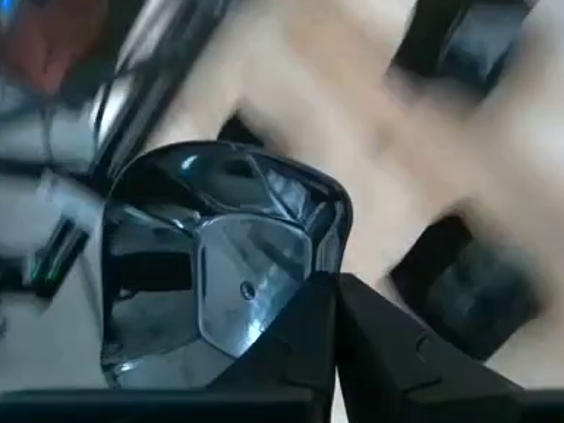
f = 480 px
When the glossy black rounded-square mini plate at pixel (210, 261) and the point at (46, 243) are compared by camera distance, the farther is the point at (46, 243).
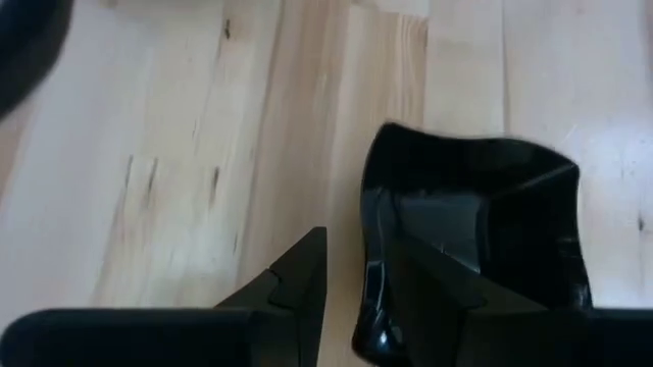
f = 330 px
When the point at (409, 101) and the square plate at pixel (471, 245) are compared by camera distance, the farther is the point at (409, 101).
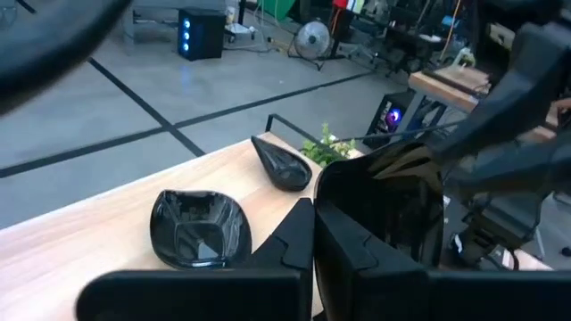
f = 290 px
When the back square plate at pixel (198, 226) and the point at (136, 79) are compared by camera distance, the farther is the point at (136, 79).
